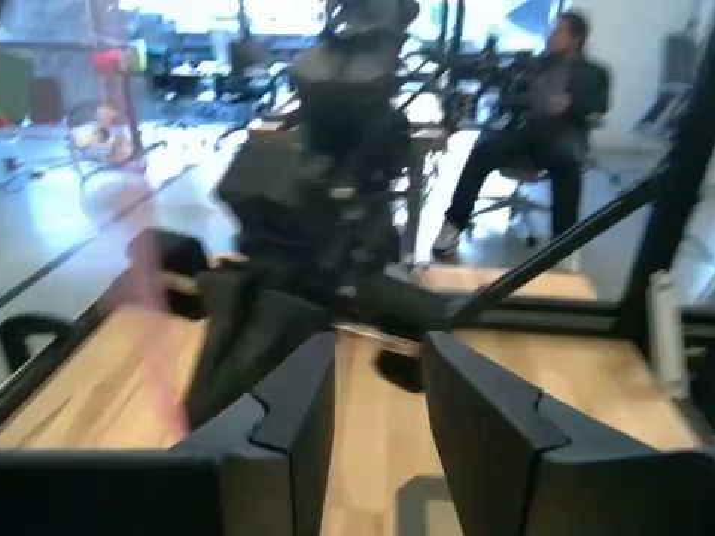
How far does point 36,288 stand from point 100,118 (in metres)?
2.280

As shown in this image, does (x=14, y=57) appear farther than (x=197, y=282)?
Yes

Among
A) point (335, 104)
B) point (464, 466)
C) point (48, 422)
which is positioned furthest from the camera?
point (48, 422)

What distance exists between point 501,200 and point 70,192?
3223 mm

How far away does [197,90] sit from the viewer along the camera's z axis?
402.0 centimetres

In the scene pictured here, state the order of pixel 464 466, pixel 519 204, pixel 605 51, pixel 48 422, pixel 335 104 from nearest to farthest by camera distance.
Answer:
1. pixel 464 466
2. pixel 335 104
3. pixel 48 422
4. pixel 519 204
5. pixel 605 51

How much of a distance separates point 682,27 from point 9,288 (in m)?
4.684

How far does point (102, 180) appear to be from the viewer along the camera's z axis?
12.956 feet

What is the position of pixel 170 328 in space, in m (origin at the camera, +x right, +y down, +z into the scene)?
(-0.262, 0.084, 0.663)

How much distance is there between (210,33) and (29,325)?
3.934 metres

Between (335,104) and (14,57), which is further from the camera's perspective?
(14,57)

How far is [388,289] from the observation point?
0.245 metres

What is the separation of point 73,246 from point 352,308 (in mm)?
3126

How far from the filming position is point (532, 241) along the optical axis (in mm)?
3057

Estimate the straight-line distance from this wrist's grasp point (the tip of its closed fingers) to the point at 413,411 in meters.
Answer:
0.454

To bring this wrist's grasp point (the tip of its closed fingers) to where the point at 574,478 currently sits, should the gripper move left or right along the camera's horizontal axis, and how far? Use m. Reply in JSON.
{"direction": "right", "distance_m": 0.017}

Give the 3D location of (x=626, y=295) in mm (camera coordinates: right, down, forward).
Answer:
(355, 37, 649)

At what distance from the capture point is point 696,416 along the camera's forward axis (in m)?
0.547

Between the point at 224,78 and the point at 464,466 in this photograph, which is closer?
the point at 464,466

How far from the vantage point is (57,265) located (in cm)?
262.4

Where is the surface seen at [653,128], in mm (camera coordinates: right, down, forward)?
(2283, -1077, 3800)

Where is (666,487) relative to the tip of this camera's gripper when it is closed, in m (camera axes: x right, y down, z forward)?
(0.019, -0.002, -0.070)

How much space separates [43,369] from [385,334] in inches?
20.16

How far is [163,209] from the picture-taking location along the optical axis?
3403 millimetres

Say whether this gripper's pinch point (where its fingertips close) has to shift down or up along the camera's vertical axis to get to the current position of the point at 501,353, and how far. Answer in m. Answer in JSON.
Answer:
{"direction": "down", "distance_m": 0.092}

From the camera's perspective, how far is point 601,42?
3.580 m

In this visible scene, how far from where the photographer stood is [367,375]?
59.0cm
